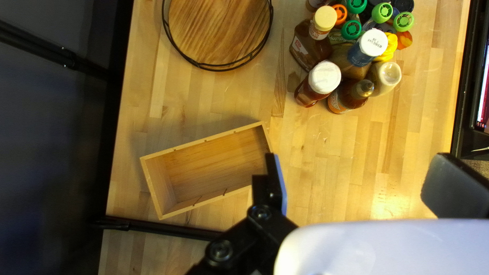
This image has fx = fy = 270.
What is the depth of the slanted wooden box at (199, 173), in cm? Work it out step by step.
Real span ≈ 26.7 cm
Opposite edges: (149, 189), (270, 151)
Span in the image = √((270 − 149)² + (189 − 151)²) = 127 px
Distance = focal length × real span / span in the image = 270 × 26.7 / 127 = 56.8 cm
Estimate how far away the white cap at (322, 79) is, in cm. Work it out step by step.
Real span ≈ 5.8 cm
Opposite edges: (313, 89), (336, 65)
Span in the image = √((336 − 313)² + (89 − 65)²) = 33 px
Distance = focal length × real span / span in the image = 270 × 5.8 / 33 = 47.5 cm
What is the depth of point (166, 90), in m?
0.625
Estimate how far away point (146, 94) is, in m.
0.627
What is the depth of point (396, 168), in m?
0.606
